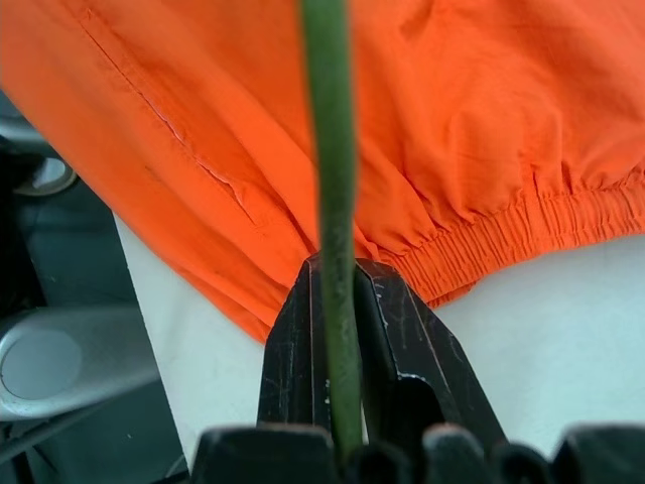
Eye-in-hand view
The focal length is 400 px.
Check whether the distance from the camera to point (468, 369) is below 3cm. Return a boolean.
False
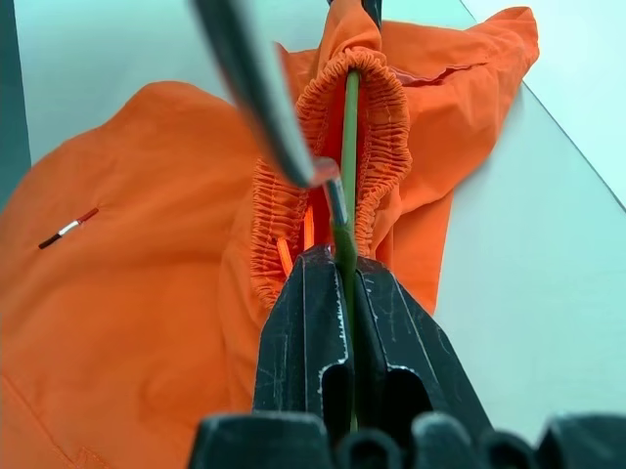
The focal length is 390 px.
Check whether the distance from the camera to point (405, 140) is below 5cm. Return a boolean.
False
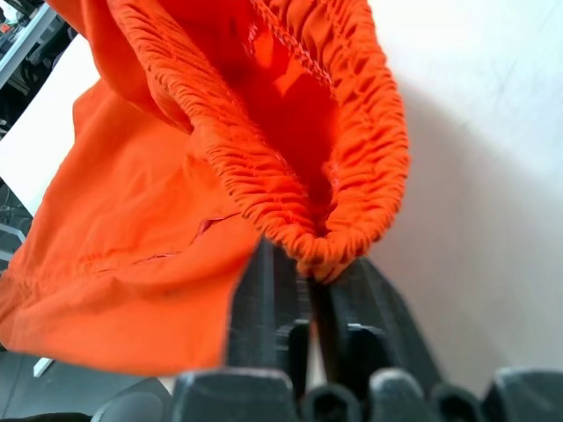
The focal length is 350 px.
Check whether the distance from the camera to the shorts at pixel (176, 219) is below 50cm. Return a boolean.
True
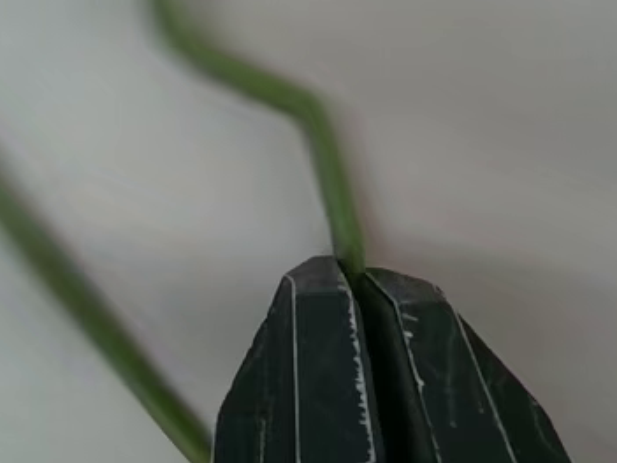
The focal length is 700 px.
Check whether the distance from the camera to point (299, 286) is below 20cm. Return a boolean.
True
